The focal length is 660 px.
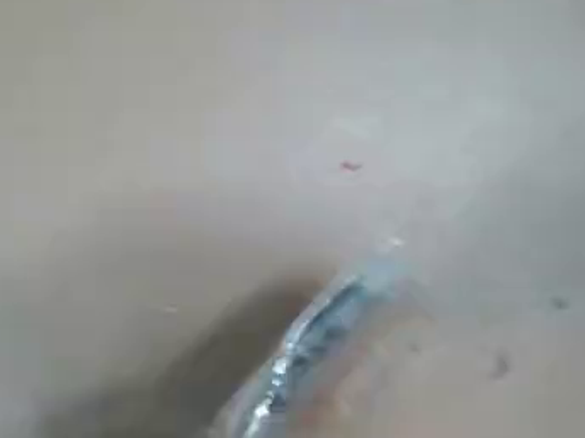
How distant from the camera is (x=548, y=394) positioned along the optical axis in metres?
0.267

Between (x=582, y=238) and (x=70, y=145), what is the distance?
0.208 metres

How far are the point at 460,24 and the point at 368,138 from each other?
0.057 meters

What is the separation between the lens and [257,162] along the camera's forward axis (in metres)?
0.264

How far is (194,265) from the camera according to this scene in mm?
262

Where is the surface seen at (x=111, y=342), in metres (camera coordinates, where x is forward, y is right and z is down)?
(0.260, -0.073, 0.050)

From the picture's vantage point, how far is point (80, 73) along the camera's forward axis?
0.262 m

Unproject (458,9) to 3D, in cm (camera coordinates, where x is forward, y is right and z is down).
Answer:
(26.8, 6.4, -8.1)

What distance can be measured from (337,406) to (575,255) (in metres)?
0.114

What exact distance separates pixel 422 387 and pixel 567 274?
7.4 centimetres

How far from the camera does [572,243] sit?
0.882 ft

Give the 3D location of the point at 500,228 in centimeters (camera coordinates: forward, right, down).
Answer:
(26.8, 8.3, 0.4)

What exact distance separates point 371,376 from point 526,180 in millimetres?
100

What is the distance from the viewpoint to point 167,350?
0.261 metres

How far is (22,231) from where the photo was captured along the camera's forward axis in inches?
10.21

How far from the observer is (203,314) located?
10.31 inches

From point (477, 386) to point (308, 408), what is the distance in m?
0.069

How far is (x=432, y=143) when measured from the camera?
0.267 m
